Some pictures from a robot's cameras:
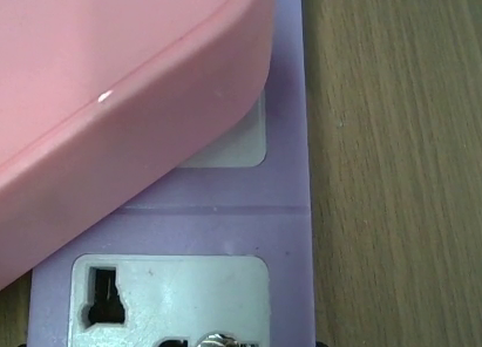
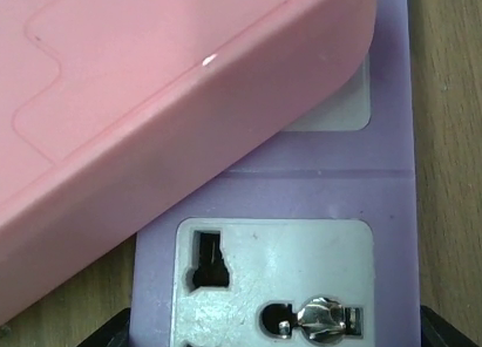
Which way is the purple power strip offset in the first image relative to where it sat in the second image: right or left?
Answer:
left
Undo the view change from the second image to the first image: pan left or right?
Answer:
left
